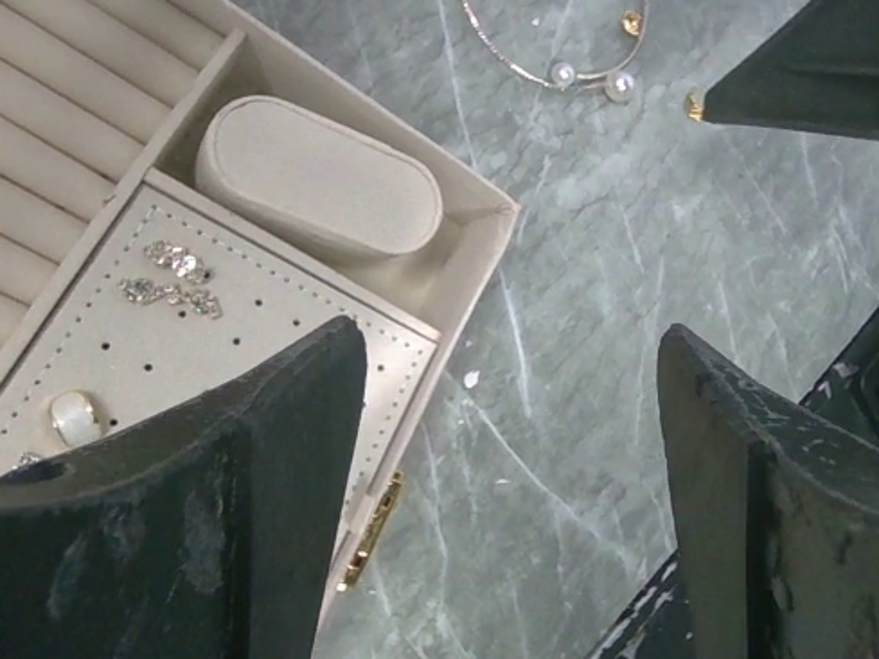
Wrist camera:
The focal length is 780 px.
If the image were mistakenly rotated 180 degrees, which side of centre would the jewelry box at column 17, row 61 land on, left or right? Answer in JSON. Answer: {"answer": "right"}
If the image is split into two equal columns numbered 0 and 1 from the right, which holds the jewelry box at column 17, row 61, column 0 or column 1? Answer in JSON. Answer: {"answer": "column 1"}
